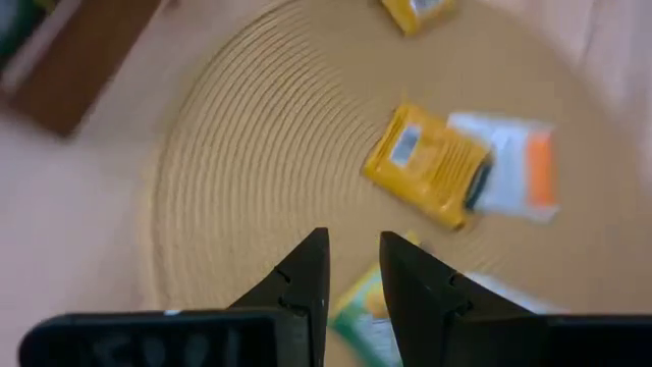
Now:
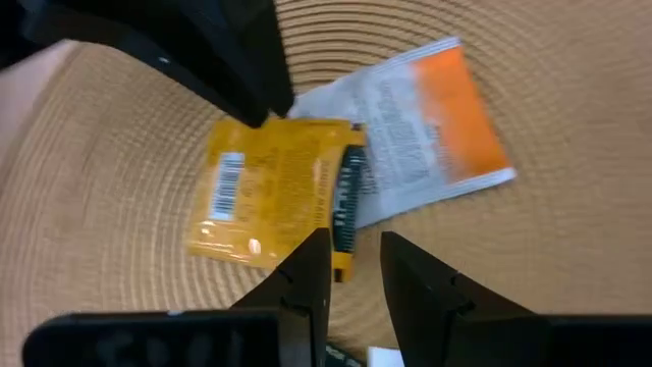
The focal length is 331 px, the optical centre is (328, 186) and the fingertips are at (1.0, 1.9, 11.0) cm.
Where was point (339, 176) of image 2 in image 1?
[476, 173]
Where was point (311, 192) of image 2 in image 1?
[458, 173]
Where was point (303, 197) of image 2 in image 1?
[453, 174]
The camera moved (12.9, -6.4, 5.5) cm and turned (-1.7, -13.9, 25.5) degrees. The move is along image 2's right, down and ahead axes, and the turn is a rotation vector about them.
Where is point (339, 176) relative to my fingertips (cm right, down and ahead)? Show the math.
In image 1: (476, 173)
Lens distortion: small
Corrected for the turn = (476, 173) rotated by (1.7, 13.9, -25.5) degrees = (558, 69)
Shift in x = 558 - 339 = 219 px
Pixels from centre = 558 - 328 = 230 px
Depth = (focal length * move right - pixels from centre * move ahead) / shift = (331 * 12.9 - 230 * 5.5) / 219 = (4269.9 - 1265) / 219 = 3004.9 / 219 = 13.7 cm
Right of the camera = (x - centre x) * depth / focal length = (339 - 328) * 13.7 / 331 = 0.5 cm
Down from the camera = (y - centre y) * depth / focal length = (176 - 186) * 13.7 / 331 = -0.4 cm
Offset = (right, down, depth) - fingertips = (0.5, -0.4, 13.7) - (1.0, 1.9, 11.0) = (-0.5, -2.3, 2.7) cm
Between the fingers? no
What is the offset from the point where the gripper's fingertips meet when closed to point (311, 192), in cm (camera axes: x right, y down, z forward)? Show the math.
In image 1: (458, 173)
Lens distortion: small
Corrected for the turn = (458, 173) rotated by (1.7, 13.9, -25.5) degrees = (536, 79)
Shift in x = 536 - 311 = 225 px
Pixels from centre = 536 - 328 = 208 px
Depth = (focal length * move right - pixels from centre * move ahead) / shift = (331 * 12.9 - 208 * 5.5) / 225 = (4269.9 - 1144) / 225 = 3125.9 / 225 = 13.9 cm
Right of the camera = (x - centre x) * depth / focal length = (311 - 328) * 13.9 / 331 = -0.7 cm
Down from the camera = (y - centre y) * depth / focal length = (192 - 186) * 13.9 / 331 = 0.3 cm
Offset = (right, down, depth) - fingertips = (-0.7, 0.3, 13.9) - (1.0, 1.9, 11.0) = (-1.7, -1.6, 2.9) cm
Between the fingers? no
